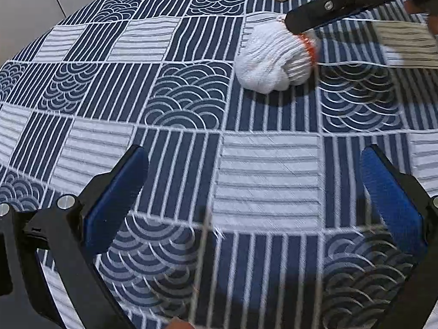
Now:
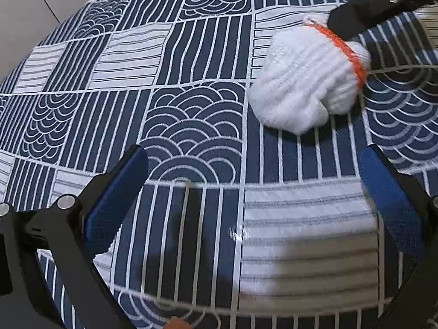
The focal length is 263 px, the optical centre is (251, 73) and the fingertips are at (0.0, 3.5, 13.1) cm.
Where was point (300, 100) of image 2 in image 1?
[268, 66]
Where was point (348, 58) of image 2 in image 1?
[302, 42]
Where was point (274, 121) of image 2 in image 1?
[250, 82]
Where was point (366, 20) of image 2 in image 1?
[313, 19]
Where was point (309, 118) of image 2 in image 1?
[273, 81]
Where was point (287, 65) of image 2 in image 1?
[261, 44]
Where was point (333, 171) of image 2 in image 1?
[289, 126]
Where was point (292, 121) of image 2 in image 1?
[261, 82]
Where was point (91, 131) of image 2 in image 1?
[108, 92]
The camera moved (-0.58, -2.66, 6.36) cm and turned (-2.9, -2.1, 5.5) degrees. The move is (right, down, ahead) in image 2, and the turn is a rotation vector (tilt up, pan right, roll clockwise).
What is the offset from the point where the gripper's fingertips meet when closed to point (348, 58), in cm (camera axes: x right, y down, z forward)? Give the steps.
In image 1: (302, 42)
Lens distortion: too large to triangulate
Depth by eye ≈ 12.6 cm
Right of the camera ≈ 4.9 cm
Down from the camera ≈ -0.7 cm
Offset = (right, down, depth) − fingertips = (4.9, -0.7, 12.6) − (0.0, 3.5, 13.1) = (4.9, -4.2, -0.5) cm
Would the fingertips close on that exact spot? no
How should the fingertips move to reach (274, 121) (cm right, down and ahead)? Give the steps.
In image 1: (250, 82)
Lens distortion: small
With the camera's turn undone = (250, 82) rotated by (2.9, 2.1, -5.5) degrees = (260, 68)
Disparity in y = 68 − 121 = -53 px
Pixels from centre = 68 − 73 = -5 px
Depth = (focal length × move down − pixels from centre × move ahead) ÷ disparity = (263 × (-2.66) − (-5) × 6.36) ÷ (-53) = (-699.58 − (-31.8)) ÷ (-53) = -667.78 ÷ (-53) = 12.6 cm
Right of the camera = (x − centre x) × depth ÷ focal length = (274 − 251) × 12.6 ÷ 263 = 1.1 cm
Down from the camera = (y − centre y) × depth ÷ focal length = (121 − 73) × 12.6 ÷ 263 = 2.3 cm
Offset = (right, down, depth) − fingertips = (1.1, 2.3, 12.6) − (0.0, 3.5, 13.1) = (1.1, -1.2, -0.5) cm
Would the fingertips close on that exact spot? maybe
